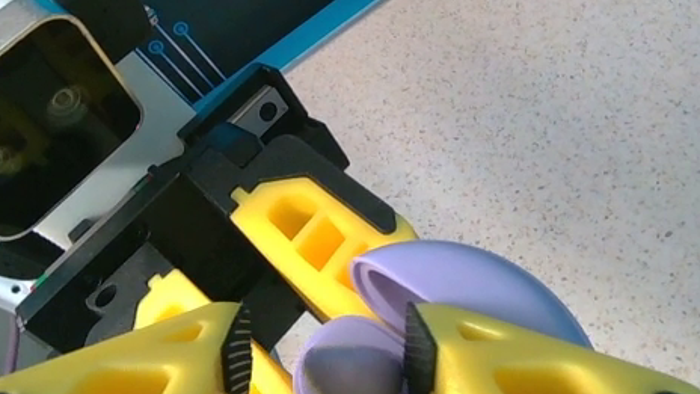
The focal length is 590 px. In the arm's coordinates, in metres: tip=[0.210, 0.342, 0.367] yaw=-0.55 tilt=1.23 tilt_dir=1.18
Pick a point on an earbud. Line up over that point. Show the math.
Earbud: pixel (355, 390)
Spot straight below the gripper: (350, 350)
Error right in the picture ≈ 0.000 m
Error up in the picture ≈ -0.006 m
Picture right, in the arm's axes = (cos(yaw), sin(yaw)) = (cos(-0.55), sin(-0.55)) = (0.853, -0.523)
Picture up, in the arm's axes = (-sin(yaw), cos(yaw)) = (0.523, 0.853)
Move = error right × picture right + error up × picture up = 0.000 × (0.853, -0.523) + (-0.006) × (0.523, 0.853) = (-0.003, -0.005) m
Target = tip + move = (0.210, 0.342) + (-0.003, -0.005) = (0.207, 0.337) m
Distance to move = √((-0.003)² + (-0.005)²) = 0.006 m
Lined up already (within 0.02 m)? 0.006 < 0.02, so yes
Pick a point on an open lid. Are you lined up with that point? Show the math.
Open lid: pixel (475, 284)
Spot straight below the gripper: (350, 350)
Error right in the picture ≈ 0.024 m
Error up in the picture ≈ 0.004 m
Picture right, in the arm's axes = (cos(yaw), sin(yaw)) = (cos(-0.55), sin(-0.55)) = (0.853, -0.523)
Picture up, in the arm's axes = (-sin(yaw), cos(yaw)) = (0.523, 0.853)
Move = error right × picture right + error up × picture up = 0.024 × (0.853, -0.523) + 0.004 × (0.523, 0.853) = (0.023, -0.009) m
Target = tip + move = (0.210, 0.342) + (0.023, -0.009) = (0.233, 0.333) m
Distance to move = √(0.023² + (-0.009)²) = 0.025 m
Lined up (within 0.02 m)? 0.025 ≥ 0.02, so no
